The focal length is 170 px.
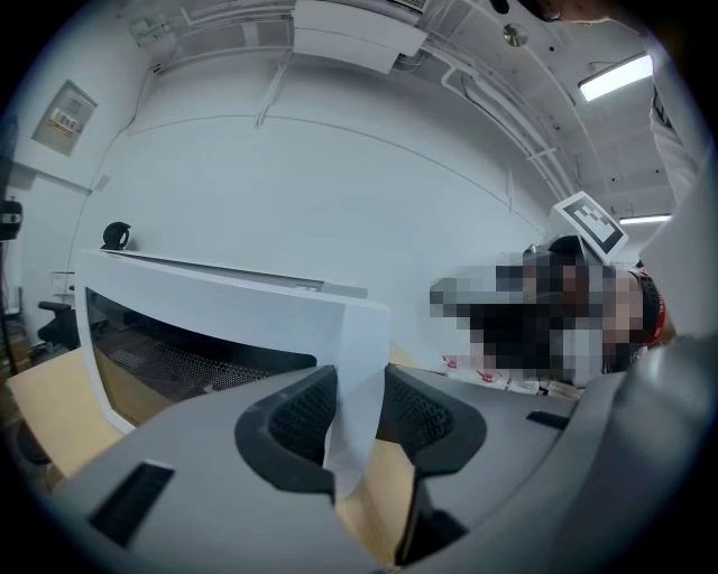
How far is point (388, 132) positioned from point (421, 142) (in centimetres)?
33.6

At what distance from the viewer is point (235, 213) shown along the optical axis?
0.959 m

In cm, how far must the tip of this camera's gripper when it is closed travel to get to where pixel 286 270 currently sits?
108.0

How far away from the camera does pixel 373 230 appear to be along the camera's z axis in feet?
3.943

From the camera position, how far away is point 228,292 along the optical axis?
91mm

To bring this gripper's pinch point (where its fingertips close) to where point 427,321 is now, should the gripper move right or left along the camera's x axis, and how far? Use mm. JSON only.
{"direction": "right", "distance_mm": 585}

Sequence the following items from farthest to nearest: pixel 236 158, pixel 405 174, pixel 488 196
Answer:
pixel 488 196, pixel 405 174, pixel 236 158

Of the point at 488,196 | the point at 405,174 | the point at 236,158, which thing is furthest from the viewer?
the point at 488,196

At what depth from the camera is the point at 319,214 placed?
1102mm

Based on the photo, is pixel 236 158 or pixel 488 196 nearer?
pixel 236 158

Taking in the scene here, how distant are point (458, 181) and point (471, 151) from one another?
596 mm

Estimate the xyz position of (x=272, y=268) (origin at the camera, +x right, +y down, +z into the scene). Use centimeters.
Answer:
(-56.5, -9.6, 104.8)

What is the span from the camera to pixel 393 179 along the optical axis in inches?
48.18

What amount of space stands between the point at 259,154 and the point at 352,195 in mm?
769

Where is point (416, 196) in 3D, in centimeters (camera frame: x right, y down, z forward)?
(48.7, -71.7, 128.1)

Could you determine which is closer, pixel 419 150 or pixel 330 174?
pixel 330 174

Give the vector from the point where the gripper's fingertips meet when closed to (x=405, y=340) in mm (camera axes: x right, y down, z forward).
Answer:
(379, 414, 1208)

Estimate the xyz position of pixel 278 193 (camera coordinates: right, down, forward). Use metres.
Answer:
(-0.540, -0.614, 1.023)

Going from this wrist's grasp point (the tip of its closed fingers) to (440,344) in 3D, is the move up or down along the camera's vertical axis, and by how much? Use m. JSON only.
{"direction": "down", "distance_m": 0.511}

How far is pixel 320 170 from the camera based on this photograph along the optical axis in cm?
108.2

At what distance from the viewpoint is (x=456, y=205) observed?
139.1cm

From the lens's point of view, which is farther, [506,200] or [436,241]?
[506,200]

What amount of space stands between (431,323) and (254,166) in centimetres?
185.3

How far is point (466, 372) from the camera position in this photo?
1100mm

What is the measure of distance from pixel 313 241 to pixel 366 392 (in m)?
1.110

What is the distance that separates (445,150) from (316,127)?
4.130ft

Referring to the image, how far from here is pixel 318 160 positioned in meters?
1.073
